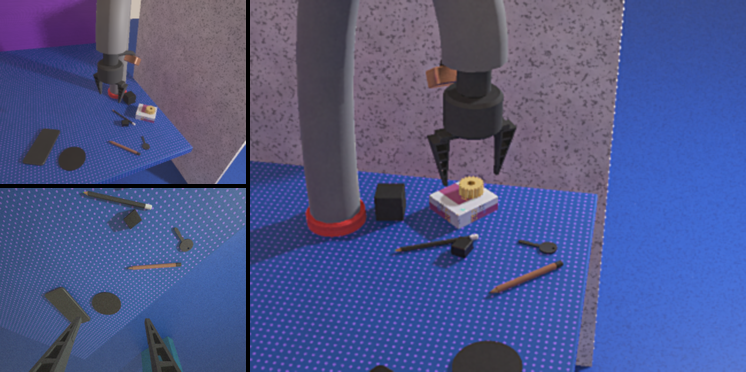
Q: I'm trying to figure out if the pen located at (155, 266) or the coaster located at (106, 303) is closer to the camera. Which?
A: The pen
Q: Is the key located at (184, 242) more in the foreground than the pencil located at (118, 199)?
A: Nope
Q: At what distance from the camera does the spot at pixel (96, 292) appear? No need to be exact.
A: About 33 cm
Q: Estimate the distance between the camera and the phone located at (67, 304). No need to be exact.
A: About 35 cm
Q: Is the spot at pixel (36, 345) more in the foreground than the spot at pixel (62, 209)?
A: Nope
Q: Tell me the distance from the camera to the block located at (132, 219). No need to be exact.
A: About 22 cm
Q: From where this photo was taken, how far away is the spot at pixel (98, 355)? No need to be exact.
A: About 188 cm
